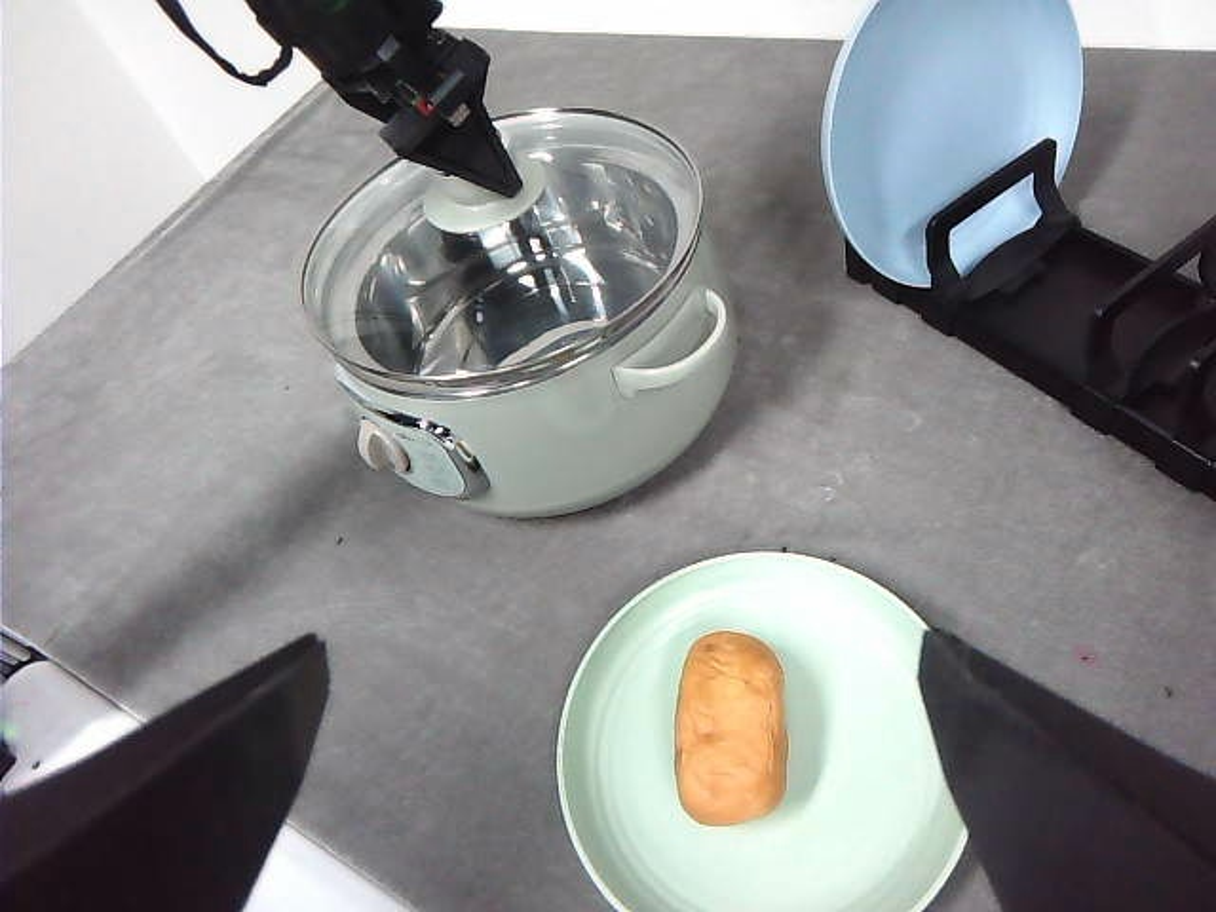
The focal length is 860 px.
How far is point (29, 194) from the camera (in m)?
1.352
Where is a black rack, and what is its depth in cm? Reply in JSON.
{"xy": [1064, 306], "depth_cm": 54.2}
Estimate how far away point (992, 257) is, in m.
0.563
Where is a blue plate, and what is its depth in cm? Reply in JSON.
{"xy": [950, 114], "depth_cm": 54.6}
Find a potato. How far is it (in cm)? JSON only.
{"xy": [732, 722], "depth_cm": 39.4}
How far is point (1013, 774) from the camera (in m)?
0.098
